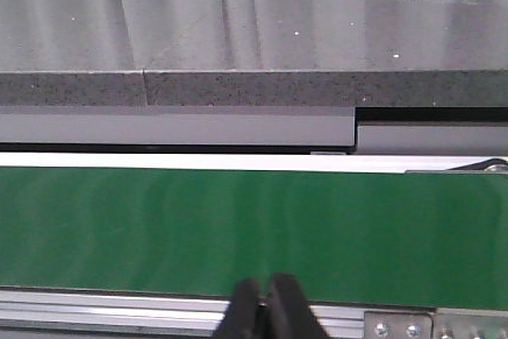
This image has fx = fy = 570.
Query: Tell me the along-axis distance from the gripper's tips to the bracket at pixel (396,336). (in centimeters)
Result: 14.6
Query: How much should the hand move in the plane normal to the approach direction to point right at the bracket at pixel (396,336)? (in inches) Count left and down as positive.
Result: -2.6, 4.5
